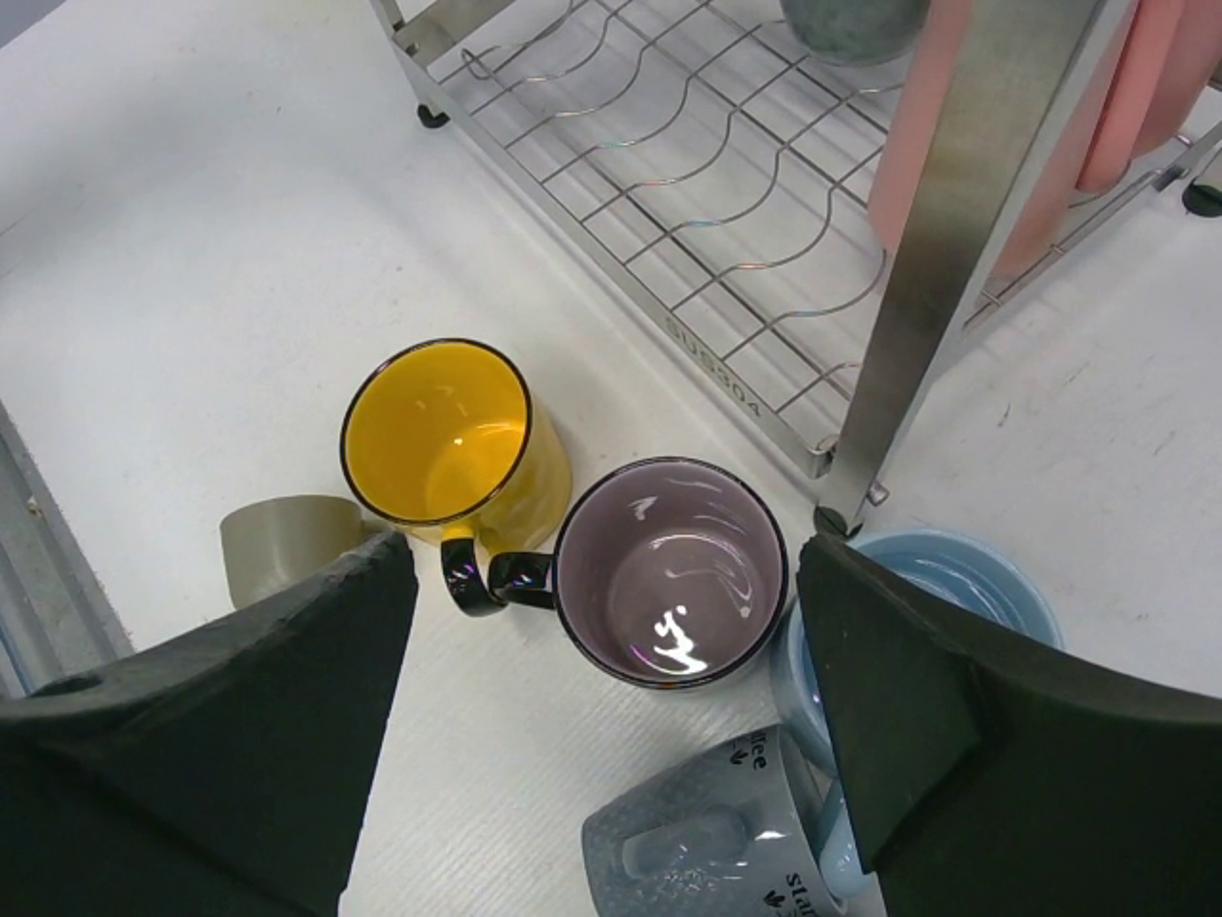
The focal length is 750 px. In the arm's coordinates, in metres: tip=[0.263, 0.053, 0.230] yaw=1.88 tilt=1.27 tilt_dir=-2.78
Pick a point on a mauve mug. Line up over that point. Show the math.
Mauve mug: at (663, 581)
Going straight down, the gripper lands at: (696, 670)
Gap right in the image ≈ -0.013 m
Gap up in the image ≈ 0.041 m
Image right, in the arm's axes = (cos(yaw), sin(yaw)) = (cos(1.88), sin(1.88)) = (-0.304, 0.953)
Image up, in the arm's axes = (-sin(yaw), cos(yaw)) = (-0.953, -0.304)
Move = gap right × image right + gap up × image up = -0.013 × (-0.304, 0.953) + 0.041 × (-0.953, -0.304) = (-0.035, -0.025) m
Target = tip + move = (0.263, 0.053) + (-0.035, -0.025) = (0.228, 0.028) m
Length of the move = √((-0.035)² + (-0.025)²) = 0.043 m
Lined up before moving (within 0.02 m)? 0.043 ≥ 0.02, so no
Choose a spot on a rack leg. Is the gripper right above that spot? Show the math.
Rack leg: at (1028, 56)
Going straight down, the gripper lands at: (696, 670)
Gap right in the image ≈ 0.079 m
Gap up in the image ≈ 0.065 m
Image right, in the arm's axes = (cos(yaw), sin(yaw)) = (cos(1.88), sin(1.88)) = (-0.304, 0.953)
Image up, in the arm's axes = (-sin(yaw), cos(yaw)) = (-0.953, -0.304)
Move = gap right × image right + gap up × image up = 0.079 × (-0.304, 0.953) + 0.065 × (-0.953, -0.304) = (-0.086, 0.056) m
Target = tip + move = (0.263, 0.053) + (-0.086, 0.056) = (0.177, 0.109) m
Length of the move = √((-0.086)² + 0.056²) = 0.103 m
Lined up (within 0.02 m)? 0.103 ≥ 0.02, so no
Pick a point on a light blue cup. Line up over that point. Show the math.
Light blue cup: at (957, 568)
Going straight down, the gripper lands at: (696, 670)
Gap right in the image ≈ 0.102 m
Gap up in the image ≈ 0.026 m
Image right, in the arm's axes = (cos(yaw), sin(yaw)) = (cos(1.88), sin(1.88)) = (-0.304, 0.953)
Image up, in the arm's axes = (-sin(yaw), cos(yaw)) = (-0.953, -0.304)
Move = gap right × image right + gap up × image up = 0.102 × (-0.304, 0.953) + 0.026 × (-0.953, -0.304) = (-0.056, 0.089) m
Target = tip + move = (0.263, 0.053) + (-0.056, 0.089) = (0.207, 0.142) m
Length of the move = √((-0.056)² + 0.089²) = 0.105 m
Lined up before moving (within 0.02 m)? 0.105 ≥ 0.02, so no
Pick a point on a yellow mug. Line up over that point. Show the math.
Yellow mug: at (451, 453)
Going straight down, the gripper lands at: (696, 670)
Gap right in the image ≈ -0.127 m
Gap up in the image ≈ 0.116 m
Image right, in the arm's axes = (cos(yaw), sin(yaw)) = (cos(1.88), sin(1.88)) = (-0.304, 0.953)
Image up, in the arm's axes = (-sin(yaw), cos(yaw)) = (-0.953, -0.304)
Move = gap right × image right + gap up × image up = -0.127 × (-0.304, 0.953) + 0.116 × (-0.953, -0.304) = (-0.072, -0.156) m
Target = tip + move = (0.263, 0.053) + (-0.072, -0.156) = (0.191, -0.103) m
Length of the move = √((-0.072)² + (-0.156)²) = 0.172 m
Lined up before moving (within 0.02 m)? 0.172 ≥ 0.02, so no
